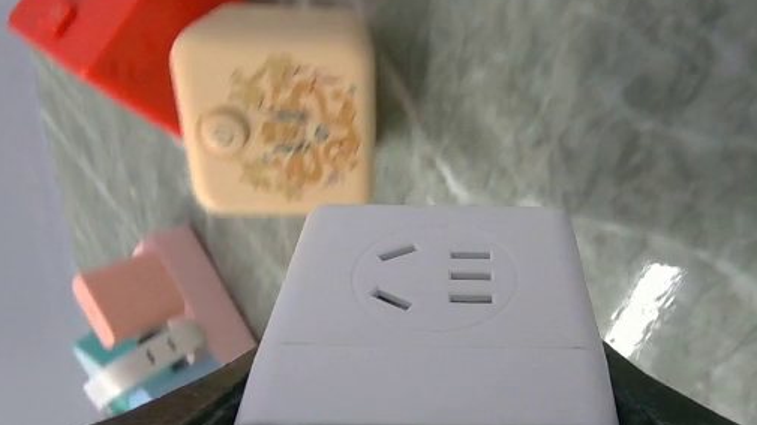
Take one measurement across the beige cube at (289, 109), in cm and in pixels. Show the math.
Actual size ≈ 5.6 cm
Edge pixels: (179, 109), (374, 109)
Size in pixels = 374 - 179 = 195 px
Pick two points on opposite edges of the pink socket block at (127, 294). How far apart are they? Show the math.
Actual size ≈ 4.3 cm
Edge pixels: (114, 263), (144, 332)
Size in pixels = √((144 - 114)² + (332 - 263)²) = 75 px
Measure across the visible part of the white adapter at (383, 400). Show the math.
Actual size ≈ 5.6 cm
Edge pixels: (244, 398), (614, 404)
Size in pixels = √((614 - 244)² + (404 - 398)²) = 370 px
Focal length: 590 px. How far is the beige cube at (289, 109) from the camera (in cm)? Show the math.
Depth = focal length · actual size / size in pixels = 590 · 5.6 / 195 = 16.9 cm
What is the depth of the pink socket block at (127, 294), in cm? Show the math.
Depth = focal length · actual size / size in pixels = 590 · 4.3 / 75 = 33.8 cm
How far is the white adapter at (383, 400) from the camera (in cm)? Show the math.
Depth = focal length · actual size / size in pixels = 590 · 5.6 / 370 = 8.9 cm
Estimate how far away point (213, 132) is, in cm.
17.1
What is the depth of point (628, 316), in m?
0.193
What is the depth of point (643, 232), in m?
0.179
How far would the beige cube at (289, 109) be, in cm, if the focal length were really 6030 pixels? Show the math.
Depth = focal length · actual size / size in pixels = 6030 · 5.6 / 195 = 173.2 cm
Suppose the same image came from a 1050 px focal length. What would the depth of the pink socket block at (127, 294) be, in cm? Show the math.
Depth = focal length · actual size / size in pixels = 1050 · 4.3 / 75 = 60.2 cm
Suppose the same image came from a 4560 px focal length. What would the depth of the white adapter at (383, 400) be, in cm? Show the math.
Depth = focal length · actual size / size in pixels = 4560 · 5.6 / 370 = 69.0 cm
